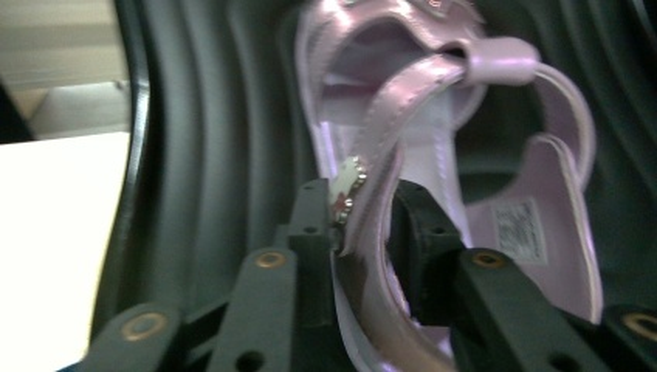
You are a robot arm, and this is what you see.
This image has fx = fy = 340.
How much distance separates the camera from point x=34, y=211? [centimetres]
29.4 cm.
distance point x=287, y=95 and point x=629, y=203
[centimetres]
16.7 cm.
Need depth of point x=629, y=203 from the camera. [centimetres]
15.5 cm.
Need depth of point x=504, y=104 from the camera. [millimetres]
169 mm.
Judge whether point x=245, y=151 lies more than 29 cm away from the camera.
Nope.
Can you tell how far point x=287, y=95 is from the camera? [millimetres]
153 mm.
